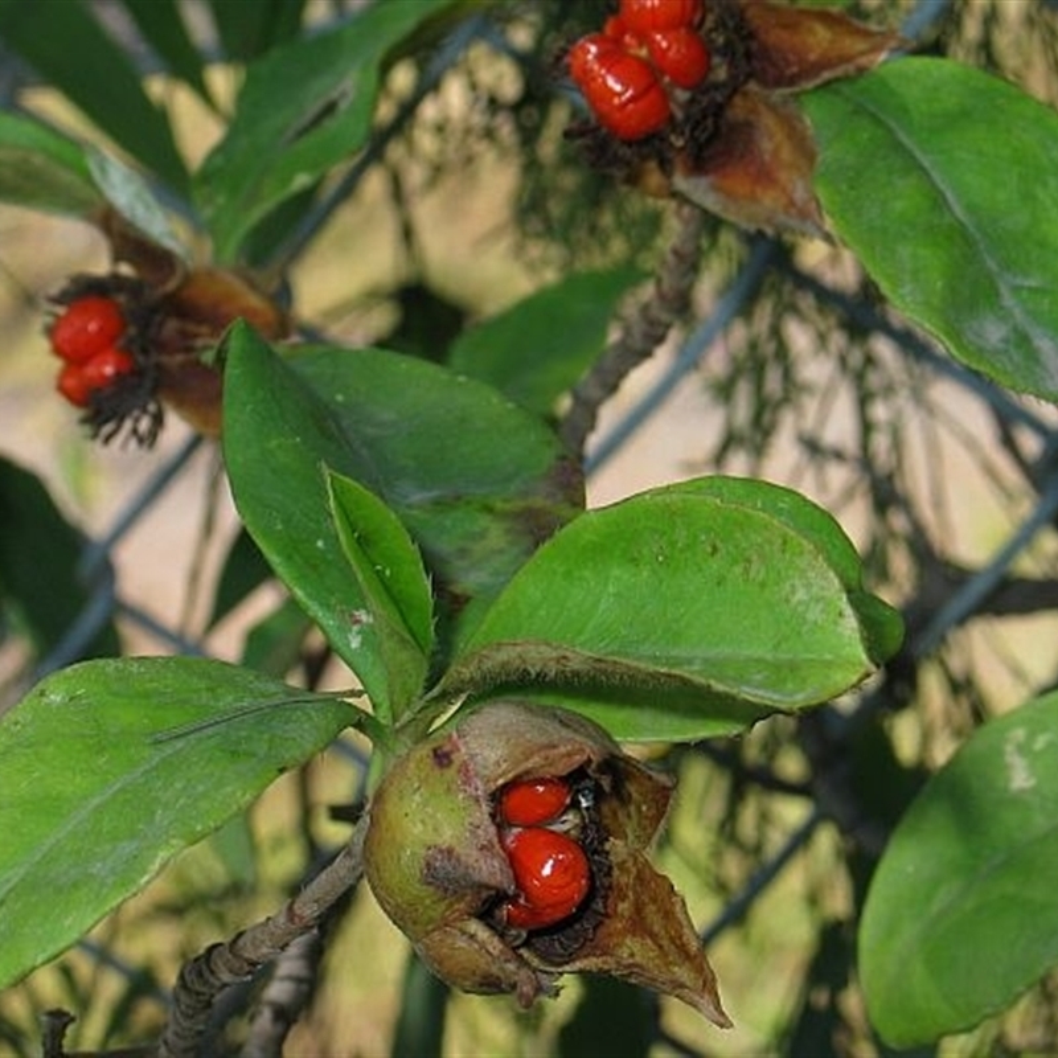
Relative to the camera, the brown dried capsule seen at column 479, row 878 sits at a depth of 0.32 meters.
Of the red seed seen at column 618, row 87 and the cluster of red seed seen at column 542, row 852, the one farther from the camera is the red seed.
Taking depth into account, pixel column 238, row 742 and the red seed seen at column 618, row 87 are 0.10 meters apart.
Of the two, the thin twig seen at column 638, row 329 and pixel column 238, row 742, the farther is the thin twig seen at column 638, row 329.
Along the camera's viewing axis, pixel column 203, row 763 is 0.33 meters out.
